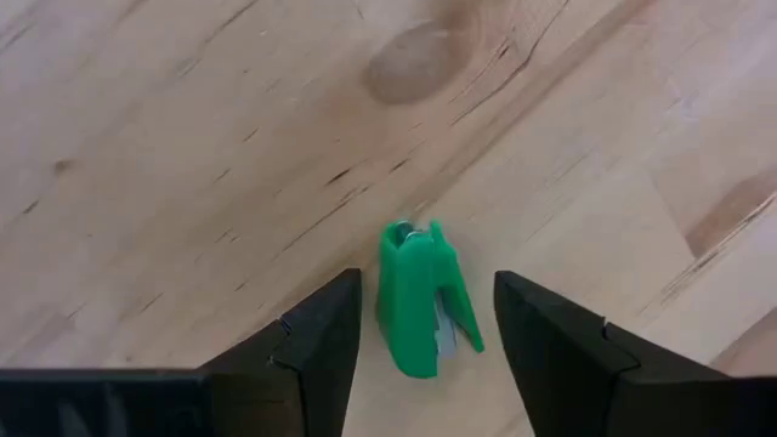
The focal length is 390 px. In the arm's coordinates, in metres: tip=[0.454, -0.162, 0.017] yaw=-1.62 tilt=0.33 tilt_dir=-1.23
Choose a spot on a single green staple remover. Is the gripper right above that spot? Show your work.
Single green staple remover: at (420, 298)
Where the gripper would land: (427, 290)
Offset right in the image ≈ -0.005 m
Offset up in the image ≈ 0.002 m
Image right, in the arm's axes = (cos(yaw), sin(yaw)) = (cos(-1.62), sin(-1.62)) = (-0.049, -0.999)
Image up, in the arm's axes = (-sin(yaw), cos(yaw)) = (0.999, -0.049)
Move = offset right · image right + offset up · image up = -0.005 · (-0.049, -0.999) + 0.002 · (0.999, -0.049) = (0.002, 0.005) m
New position = tip + move = (0.454, -0.162) + (0.002, 0.005) = (0.456, -0.157) m
Length of the move = √(0.002² + 0.005²) = 0.005 m
Lined up (within 0.02 m)? 0.005 < 0.02, so yes
